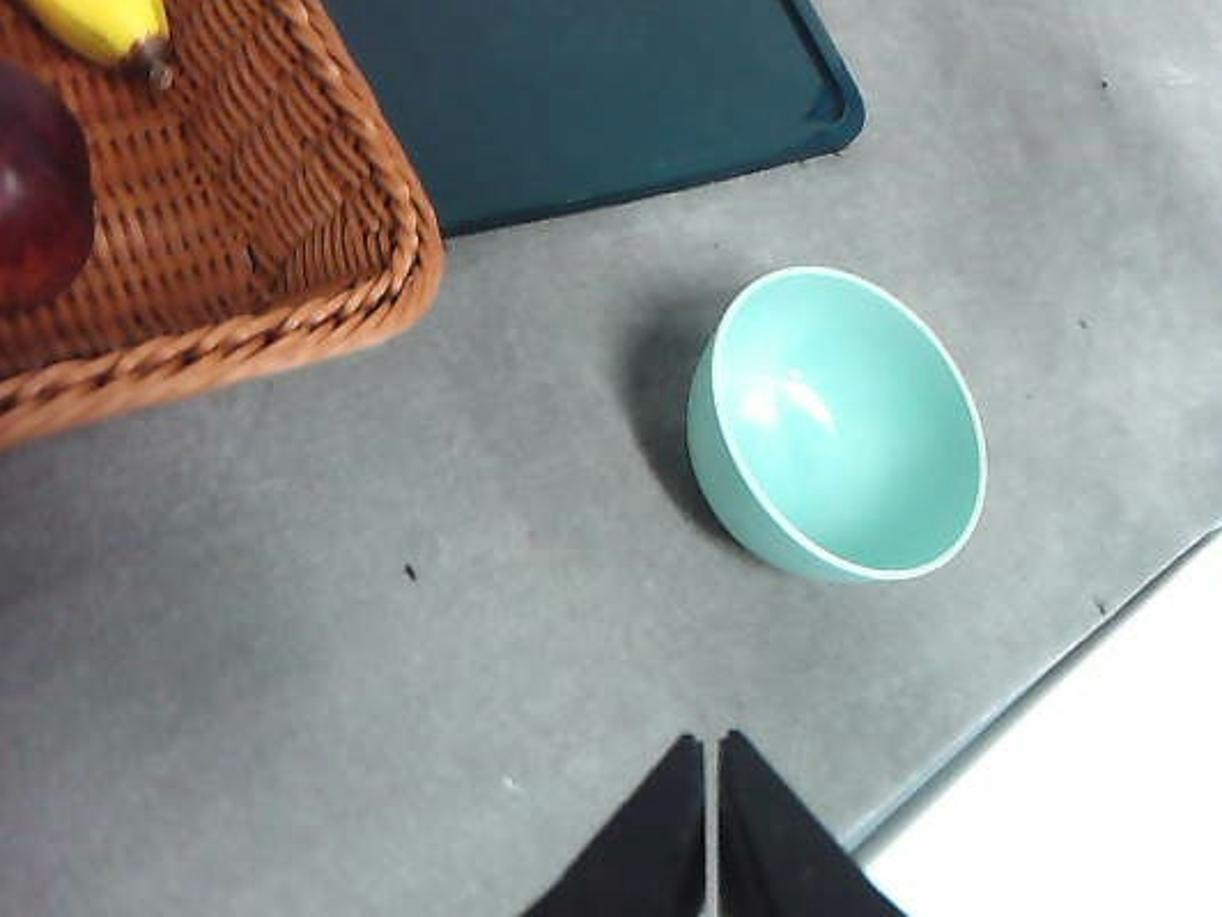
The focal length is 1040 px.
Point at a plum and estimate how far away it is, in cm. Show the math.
Pixel: (10, 180)
Endpoints: (28, 72), (28, 306)
Size in pixels = 306 - 72 = 234 px
Physical size ≈ 5.5 cm
Distance = focal length * physical size / size in pixels = 1040 * 5.5 / 234 = 24.4 cm
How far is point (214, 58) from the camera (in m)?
0.314
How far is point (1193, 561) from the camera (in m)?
0.535
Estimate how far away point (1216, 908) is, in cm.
45.9
